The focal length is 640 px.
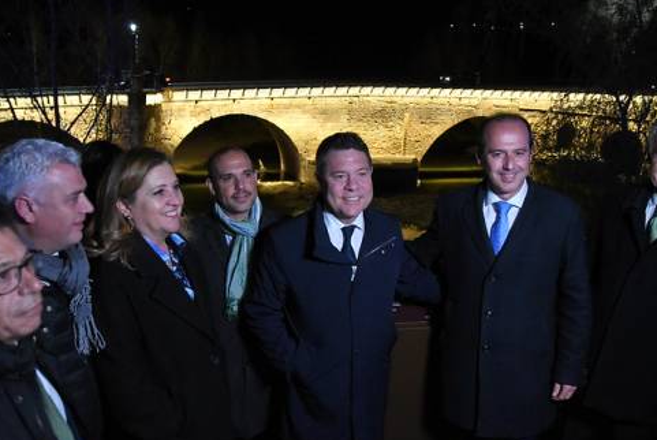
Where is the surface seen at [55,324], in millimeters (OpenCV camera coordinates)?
(-823, 315, 1879)

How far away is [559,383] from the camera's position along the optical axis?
2.48m

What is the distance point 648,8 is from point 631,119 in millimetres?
2307

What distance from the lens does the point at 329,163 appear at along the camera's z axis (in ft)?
7.75

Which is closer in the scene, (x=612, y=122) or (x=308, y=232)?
(x=308, y=232)

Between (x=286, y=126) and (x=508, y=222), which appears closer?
(x=508, y=222)

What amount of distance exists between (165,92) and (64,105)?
20.8ft

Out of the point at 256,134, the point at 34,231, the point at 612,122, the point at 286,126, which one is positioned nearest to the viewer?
the point at 34,231

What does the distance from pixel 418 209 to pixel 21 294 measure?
2532 centimetres

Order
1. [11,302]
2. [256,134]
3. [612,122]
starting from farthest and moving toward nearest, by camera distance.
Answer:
[256,134] > [612,122] > [11,302]

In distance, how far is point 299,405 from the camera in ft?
8.10

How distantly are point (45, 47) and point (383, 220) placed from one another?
13.4 metres

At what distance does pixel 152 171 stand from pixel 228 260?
62 centimetres

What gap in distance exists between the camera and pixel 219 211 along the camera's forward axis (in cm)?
274

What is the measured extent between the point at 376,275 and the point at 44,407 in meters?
1.25

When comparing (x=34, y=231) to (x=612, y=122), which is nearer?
(x=34, y=231)

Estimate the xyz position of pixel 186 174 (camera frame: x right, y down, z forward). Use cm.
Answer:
(-681, -219, 3029)

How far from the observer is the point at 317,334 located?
239 cm

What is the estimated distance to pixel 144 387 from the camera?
2013mm

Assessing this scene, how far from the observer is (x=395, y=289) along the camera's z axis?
101 inches

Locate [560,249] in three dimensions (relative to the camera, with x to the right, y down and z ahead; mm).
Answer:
(876, 112, 2426)

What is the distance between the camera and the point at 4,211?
5.00ft

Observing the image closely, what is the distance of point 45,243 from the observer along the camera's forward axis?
2046 millimetres
